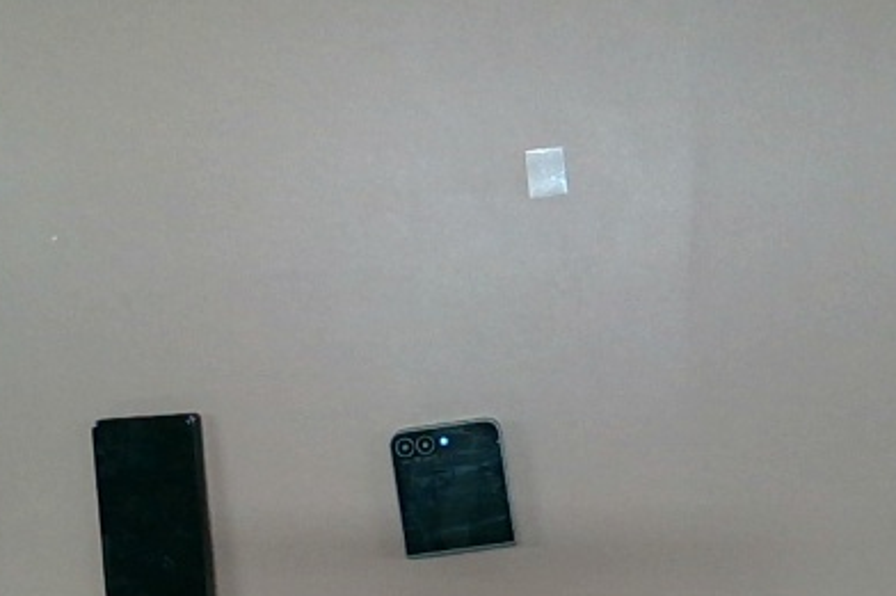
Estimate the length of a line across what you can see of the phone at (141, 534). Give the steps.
True size ≈ 7.6 cm
Edges: (100, 538), (210, 529)
Size in the image = √((210 − 100)² + (538 − 529)²) = 110 px
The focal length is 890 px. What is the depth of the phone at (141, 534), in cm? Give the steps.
Distance = focal length × true size / size in the image = 890 × 7.6 / 110 = 61.5 cm
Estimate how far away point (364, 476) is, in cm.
58.0
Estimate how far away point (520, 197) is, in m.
0.555
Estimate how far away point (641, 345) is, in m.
0.558
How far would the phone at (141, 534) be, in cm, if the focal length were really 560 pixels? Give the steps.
Distance = focal length × true size / size in the image = 560 × 7.6 / 110 = 38.7 cm
